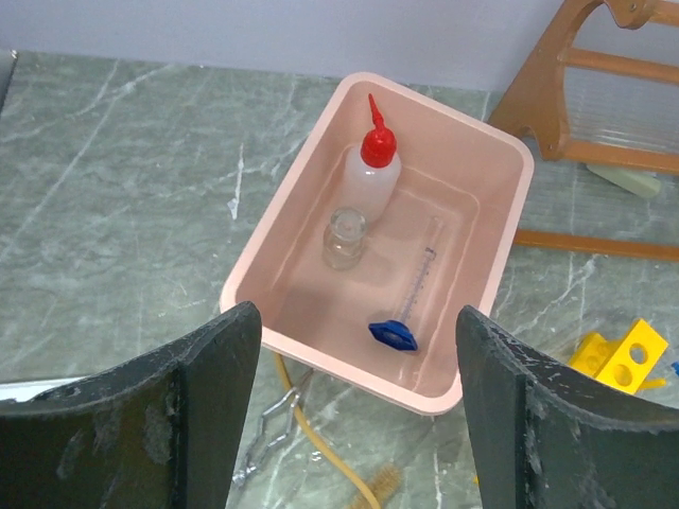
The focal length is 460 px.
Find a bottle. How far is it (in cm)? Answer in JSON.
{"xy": [372, 164], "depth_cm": 46.7}
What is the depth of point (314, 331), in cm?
50.8
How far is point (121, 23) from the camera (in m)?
0.547
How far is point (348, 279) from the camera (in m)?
0.538
